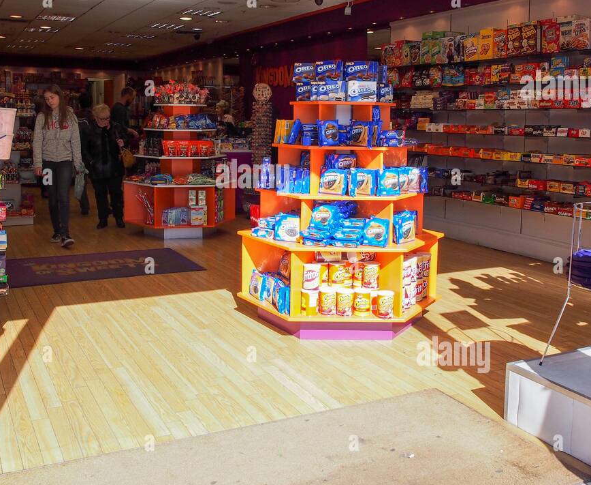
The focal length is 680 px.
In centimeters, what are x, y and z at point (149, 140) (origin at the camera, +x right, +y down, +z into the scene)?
(-192, -133, 885)

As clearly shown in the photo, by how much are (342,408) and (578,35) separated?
196 inches

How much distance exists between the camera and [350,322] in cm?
482

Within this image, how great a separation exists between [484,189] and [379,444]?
5.72 m

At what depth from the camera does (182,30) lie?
45.2 feet

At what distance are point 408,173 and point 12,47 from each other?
53.4ft

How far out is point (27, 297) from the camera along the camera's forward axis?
5717 millimetres

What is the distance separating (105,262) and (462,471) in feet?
16.3

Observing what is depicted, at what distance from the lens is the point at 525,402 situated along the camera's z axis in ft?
11.3

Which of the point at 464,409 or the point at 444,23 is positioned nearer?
the point at 464,409

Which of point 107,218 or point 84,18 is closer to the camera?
point 107,218

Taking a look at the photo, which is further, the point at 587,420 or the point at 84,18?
the point at 84,18

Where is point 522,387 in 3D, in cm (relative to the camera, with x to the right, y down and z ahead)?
(110, 70, 344)

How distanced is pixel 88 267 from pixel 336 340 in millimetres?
3158

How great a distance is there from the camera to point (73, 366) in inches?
165

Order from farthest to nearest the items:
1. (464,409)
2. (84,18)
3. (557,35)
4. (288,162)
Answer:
1. (84,18)
2. (557,35)
3. (288,162)
4. (464,409)

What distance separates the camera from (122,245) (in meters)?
8.05

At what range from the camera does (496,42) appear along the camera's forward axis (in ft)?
25.7

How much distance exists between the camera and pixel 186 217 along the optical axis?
8520 millimetres

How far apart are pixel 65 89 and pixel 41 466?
19.8 metres

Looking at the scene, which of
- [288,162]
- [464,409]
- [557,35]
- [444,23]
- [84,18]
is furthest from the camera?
[84,18]

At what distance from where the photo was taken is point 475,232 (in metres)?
8.69

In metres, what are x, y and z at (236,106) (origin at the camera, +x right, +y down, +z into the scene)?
(-1.30, -3.00, 14.96)
